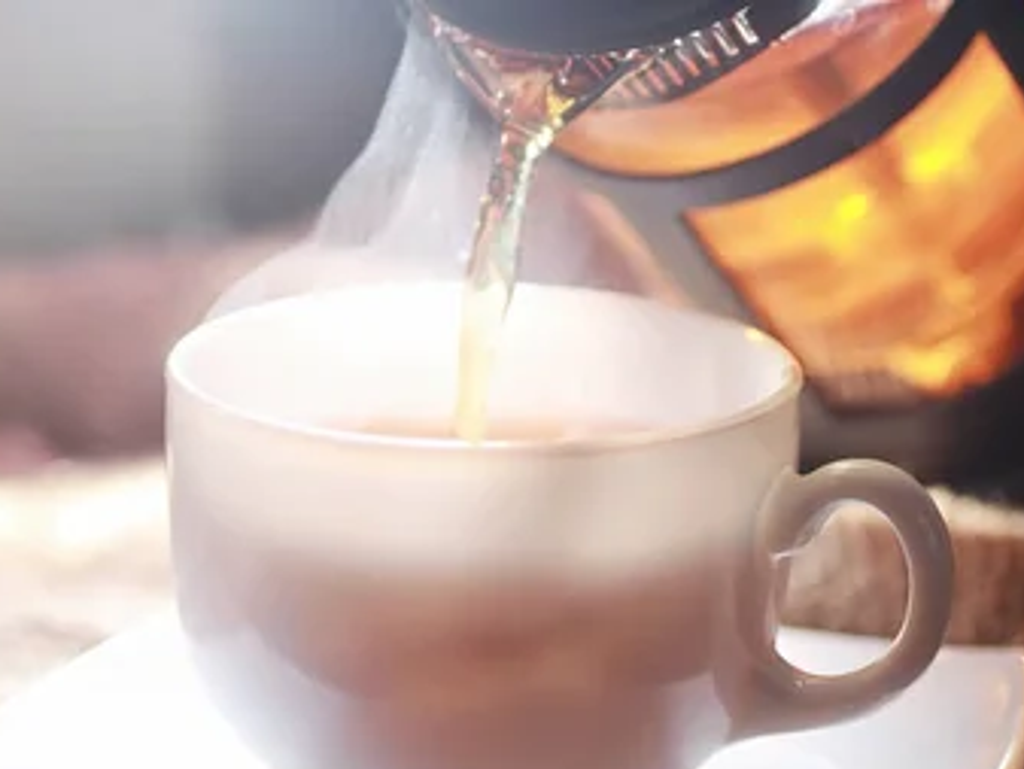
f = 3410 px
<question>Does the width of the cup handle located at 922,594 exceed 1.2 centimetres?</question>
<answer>Yes.</answer>
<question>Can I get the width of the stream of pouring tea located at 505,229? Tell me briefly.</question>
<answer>My estimate is 0.6 centimetres.</answer>
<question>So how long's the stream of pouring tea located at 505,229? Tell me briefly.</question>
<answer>Looks like 5.3 centimetres.</answer>
